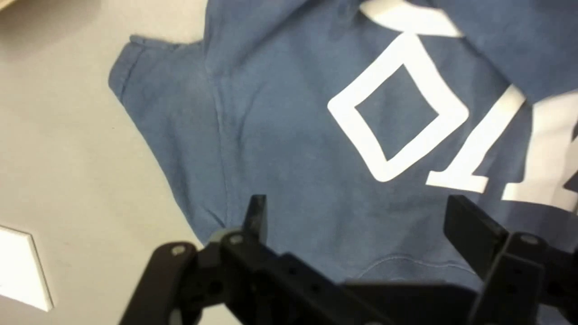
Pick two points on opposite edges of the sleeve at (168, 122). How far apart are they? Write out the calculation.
Physical span ≈ 17.5 cm
Edge pixels: (150, 39), (192, 227)
Span in pixels = √((192 - 150)² + (227 - 39)²) = 193 px
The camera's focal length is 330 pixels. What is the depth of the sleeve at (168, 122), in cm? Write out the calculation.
Distance = focal length × physical span / span in pixels = 330 × 17.5 / 193 = 29.9 cm
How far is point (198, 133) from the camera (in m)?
0.30
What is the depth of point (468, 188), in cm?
23.4
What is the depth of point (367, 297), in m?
0.09
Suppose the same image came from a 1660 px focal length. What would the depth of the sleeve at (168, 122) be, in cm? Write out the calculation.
Distance = focal length × physical span / span in pixels = 1660 × 17.5 / 193 = 150.5 cm
